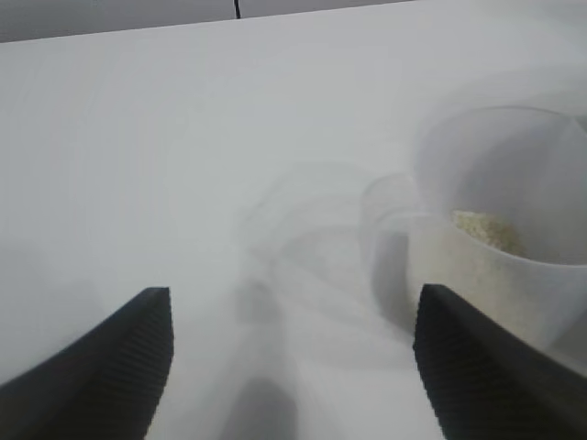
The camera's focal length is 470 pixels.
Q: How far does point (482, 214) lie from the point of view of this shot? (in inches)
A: Looks like 8.5 inches.
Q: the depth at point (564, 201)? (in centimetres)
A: That's 24.5 centimetres.
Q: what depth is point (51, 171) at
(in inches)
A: Estimated at 11.4 inches.
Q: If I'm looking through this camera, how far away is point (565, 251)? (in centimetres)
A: Somewhere near 22.4 centimetres.
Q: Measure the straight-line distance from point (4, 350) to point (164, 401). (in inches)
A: My estimate is 3.1 inches.
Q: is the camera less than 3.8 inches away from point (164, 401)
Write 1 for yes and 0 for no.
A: 0
